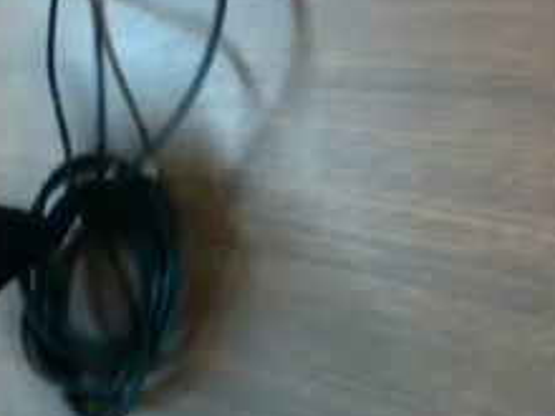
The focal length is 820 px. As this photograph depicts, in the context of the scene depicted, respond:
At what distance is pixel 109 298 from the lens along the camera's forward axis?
0.364 meters

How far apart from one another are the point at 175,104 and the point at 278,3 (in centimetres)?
6.1

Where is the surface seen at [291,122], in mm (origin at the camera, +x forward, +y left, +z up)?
(332, -4, 34)

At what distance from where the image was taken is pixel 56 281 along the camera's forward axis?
1.184 ft

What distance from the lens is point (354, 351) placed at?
317mm

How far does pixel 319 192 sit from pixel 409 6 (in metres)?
0.076

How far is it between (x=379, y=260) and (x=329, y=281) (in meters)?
0.021

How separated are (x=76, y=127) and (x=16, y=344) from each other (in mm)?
112

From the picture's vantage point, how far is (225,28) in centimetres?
34.8

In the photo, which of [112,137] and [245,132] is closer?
[245,132]

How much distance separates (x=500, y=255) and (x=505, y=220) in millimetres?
12

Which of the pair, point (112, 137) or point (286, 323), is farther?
point (112, 137)

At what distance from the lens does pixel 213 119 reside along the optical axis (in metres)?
0.348

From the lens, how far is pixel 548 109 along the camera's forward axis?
0.960ft

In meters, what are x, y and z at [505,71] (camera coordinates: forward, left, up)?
(0.299, -0.076, 0.046)

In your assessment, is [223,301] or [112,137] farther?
[112,137]

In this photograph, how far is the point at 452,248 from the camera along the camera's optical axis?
304 millimetres

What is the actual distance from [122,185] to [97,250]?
38mm

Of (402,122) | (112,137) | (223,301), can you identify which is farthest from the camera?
(112,137)

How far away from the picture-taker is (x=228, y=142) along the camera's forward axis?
1.130 ft

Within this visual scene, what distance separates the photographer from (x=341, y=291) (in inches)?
12.60

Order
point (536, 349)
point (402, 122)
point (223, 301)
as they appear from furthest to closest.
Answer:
point (223, 301) > point (402, 122) > point (536, 349)

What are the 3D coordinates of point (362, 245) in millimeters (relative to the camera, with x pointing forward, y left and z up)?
(318, -30, -14)
